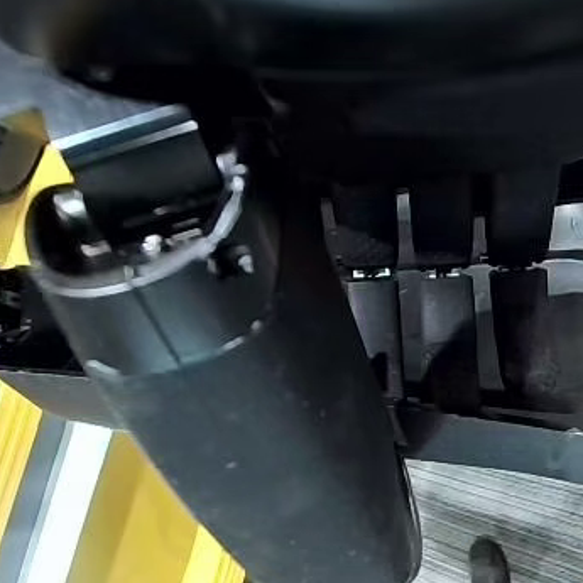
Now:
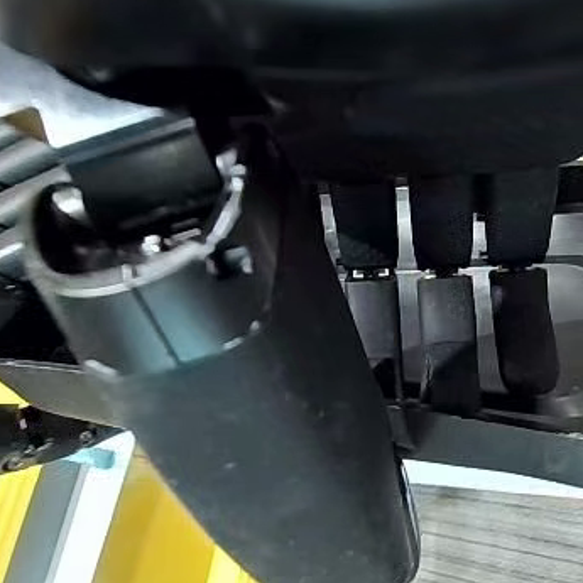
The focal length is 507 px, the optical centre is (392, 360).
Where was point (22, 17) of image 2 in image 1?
on the gripper
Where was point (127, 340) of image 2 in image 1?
on the gripper
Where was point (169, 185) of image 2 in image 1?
on the gripper
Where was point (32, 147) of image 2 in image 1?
out of view
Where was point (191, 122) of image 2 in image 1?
on the gripper
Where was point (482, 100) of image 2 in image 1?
on the gripper
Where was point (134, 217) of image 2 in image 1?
on the gripper
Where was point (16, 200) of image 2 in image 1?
hidden
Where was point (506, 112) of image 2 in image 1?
on the gripper
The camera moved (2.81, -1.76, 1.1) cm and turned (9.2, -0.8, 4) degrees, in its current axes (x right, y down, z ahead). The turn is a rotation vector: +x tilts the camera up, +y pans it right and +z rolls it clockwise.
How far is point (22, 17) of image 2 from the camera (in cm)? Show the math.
Match in image 1: it moves with the camera, so can't triangulate
Estimated depth ≈ 4.4 cm
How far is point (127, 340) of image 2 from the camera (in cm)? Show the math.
Match in image 1: it moves with the camera, so can't triangulate
Estimated depth ≈ 5.0 cm
